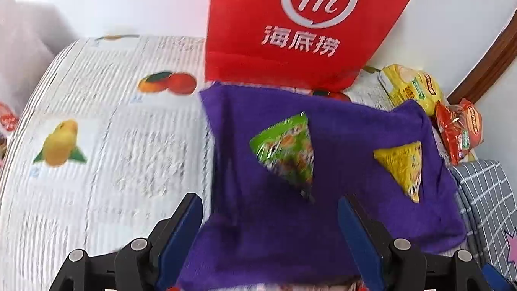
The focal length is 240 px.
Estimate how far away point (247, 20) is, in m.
0.238
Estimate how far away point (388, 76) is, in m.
0.398
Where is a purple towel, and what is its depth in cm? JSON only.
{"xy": [262, 234], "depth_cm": 21.2}
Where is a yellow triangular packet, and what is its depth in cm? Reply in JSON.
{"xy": [402, 161], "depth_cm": 26.4}
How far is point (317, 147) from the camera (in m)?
0.286
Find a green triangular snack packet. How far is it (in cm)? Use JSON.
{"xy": [283, 147], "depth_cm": 22.6}
